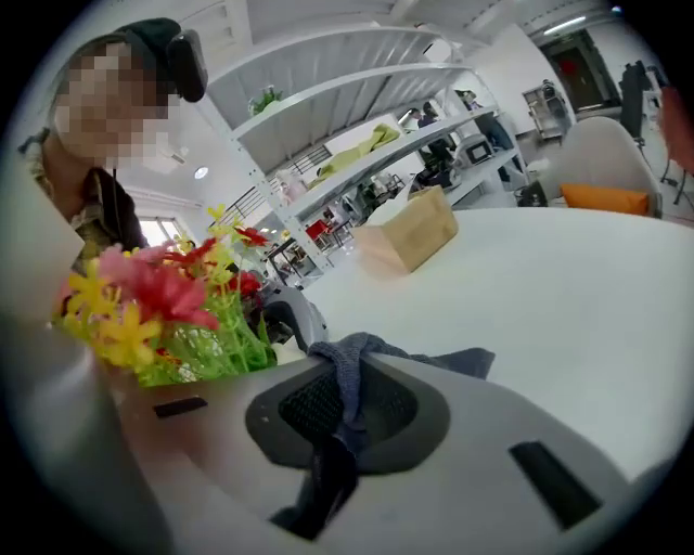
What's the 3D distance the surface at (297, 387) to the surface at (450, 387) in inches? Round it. 3 inches.
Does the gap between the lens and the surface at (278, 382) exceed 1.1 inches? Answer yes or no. Yes.
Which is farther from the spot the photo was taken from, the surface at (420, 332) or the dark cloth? The surface at (420, 332).
